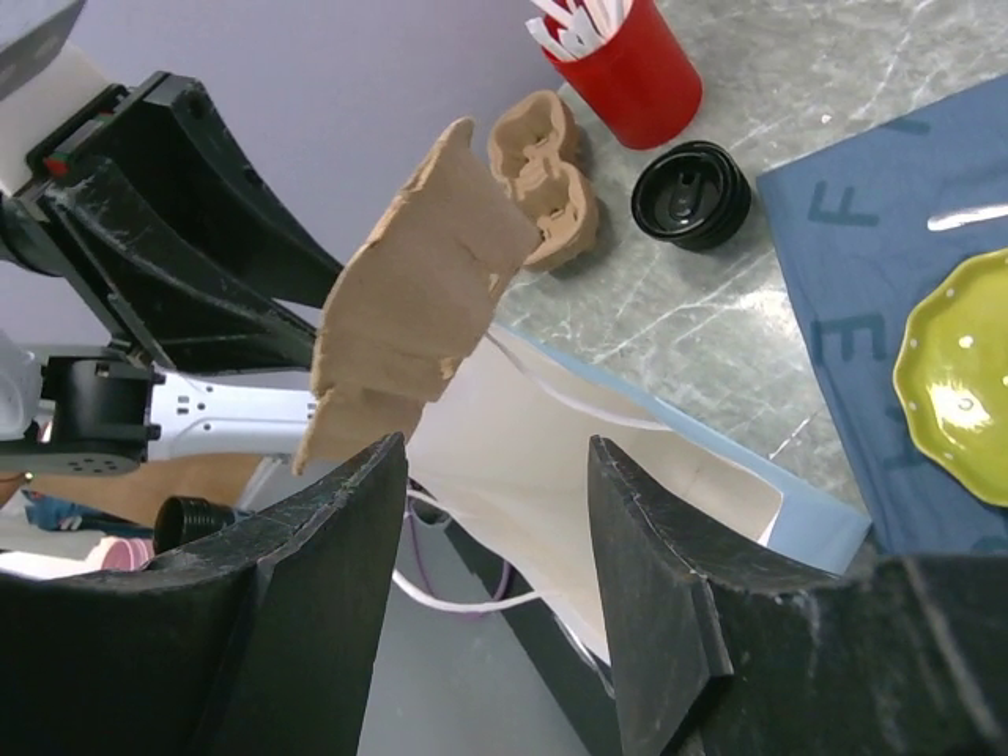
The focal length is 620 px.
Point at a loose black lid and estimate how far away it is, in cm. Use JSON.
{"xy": [689, 194], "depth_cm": 56.0}
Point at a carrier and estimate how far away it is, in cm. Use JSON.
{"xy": [418, 284], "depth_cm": 18.9}
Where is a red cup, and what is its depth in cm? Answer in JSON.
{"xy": [622, 63], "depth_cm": 57.0}
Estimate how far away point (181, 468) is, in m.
0.921
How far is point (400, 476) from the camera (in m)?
0.144
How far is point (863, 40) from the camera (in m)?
0.563
